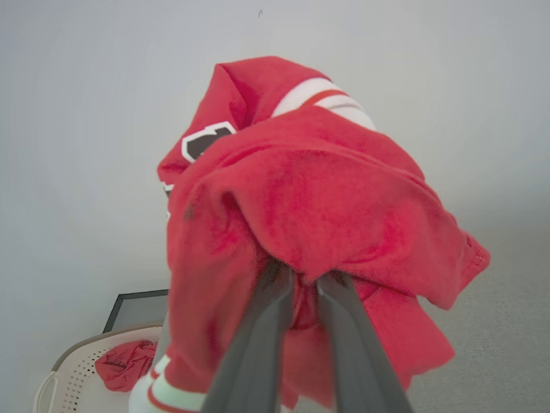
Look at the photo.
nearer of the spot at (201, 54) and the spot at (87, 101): the spot at (201, 54)
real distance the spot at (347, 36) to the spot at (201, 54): 20.4 cm
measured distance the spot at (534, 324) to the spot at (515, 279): 7.0 cm
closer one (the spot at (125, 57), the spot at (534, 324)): the spot at (534, 324)
